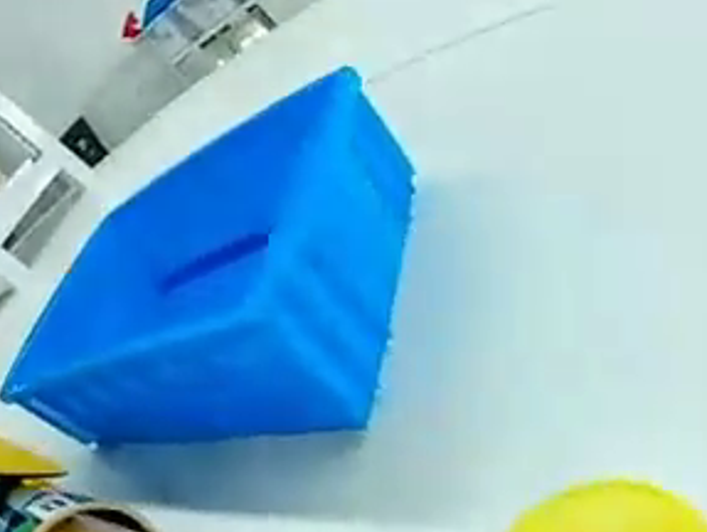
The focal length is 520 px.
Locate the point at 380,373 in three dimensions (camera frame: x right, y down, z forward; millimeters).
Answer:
(11, 41, 200)

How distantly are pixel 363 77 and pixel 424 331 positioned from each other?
0.323 meters

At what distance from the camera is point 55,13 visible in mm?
2324

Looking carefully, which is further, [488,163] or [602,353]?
[488,163]

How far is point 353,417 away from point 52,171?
46.14 inches

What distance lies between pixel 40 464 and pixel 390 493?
17.6 centimetres

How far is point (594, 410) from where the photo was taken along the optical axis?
0.145 meters

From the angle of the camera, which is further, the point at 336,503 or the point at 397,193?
the point at 397,193

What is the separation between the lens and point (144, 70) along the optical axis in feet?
6.477

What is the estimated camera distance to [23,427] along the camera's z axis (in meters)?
0.397

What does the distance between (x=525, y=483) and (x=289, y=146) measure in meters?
0.214

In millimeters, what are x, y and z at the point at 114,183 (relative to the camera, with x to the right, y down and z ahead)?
(-435, -173, 903)

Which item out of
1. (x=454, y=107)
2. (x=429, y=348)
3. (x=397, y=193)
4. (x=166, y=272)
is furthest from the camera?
(x=166, y=272)

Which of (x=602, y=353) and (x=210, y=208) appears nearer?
(x=602, y=353)

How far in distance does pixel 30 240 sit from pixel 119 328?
1188 millimetres

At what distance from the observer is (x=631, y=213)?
189 millimetres

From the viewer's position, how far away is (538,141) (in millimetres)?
253

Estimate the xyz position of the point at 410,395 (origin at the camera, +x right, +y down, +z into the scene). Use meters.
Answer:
(0.022, 0.047, 0.188)

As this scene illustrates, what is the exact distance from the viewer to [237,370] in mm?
169

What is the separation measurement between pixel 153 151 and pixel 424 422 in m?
0.808

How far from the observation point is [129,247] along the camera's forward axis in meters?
0.364

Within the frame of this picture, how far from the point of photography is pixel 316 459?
0.623 feet

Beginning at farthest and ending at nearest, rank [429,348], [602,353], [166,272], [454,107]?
[166,272], [454,107], [429,348], [602,353]
